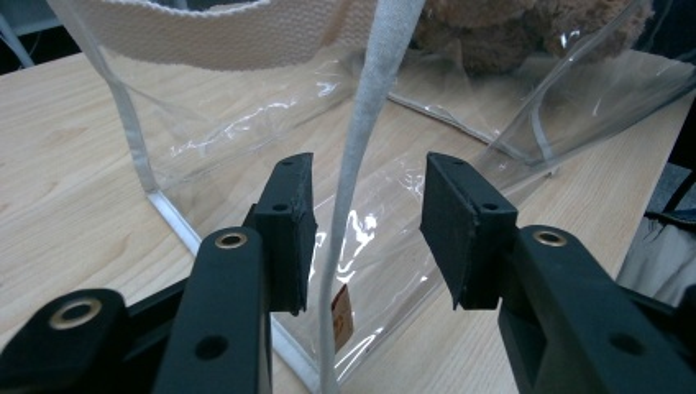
Work out how far the spot at pixel x=498, y=371 is from the camera's viewpoint.
[A] 96 mm
[B] 186 mm
[C] 50 mm
[D] 26 mm
B
Estimate depth: the spot at pixel x=189, y=89.
[A] 265 mm
[B] 385 mm
B
What's the camera depth reading for the spot at pixel x=51, y=32?
[A] 3551 mm
[B] 1704 mm
B
Give the 3D distance separating the spot at pixel x=271, y=209 and the spot at pixel x=51, y=32.
[A] 500 mm
[B] 2291 mm
[C] 234 mm
[D] 1071 mm
B
Between the spot at pixel x=189, y=89 and the spot at pixel x=498, y=371, what's the distance?
[A] 209 mm
[B] 382 mm
B
Is the spot at pixel x=622, y=146 nearer than 620 mm to the camera or not?
[A] No
[B] Yes
B
Identify whichever of the spot at pixel x=271, y=209 and the spot at pixel x=35, y=291 lies farther from the camera.
[A] the spot at pixel x=271, y=209
[B] the spot at pixel x=35, y=291
B
please estimate depth for the spot at pixel x=153, y=268
[A] 1016 mm
[B] 481 mm
[C] 228 mm
[D] 2147 mm
C
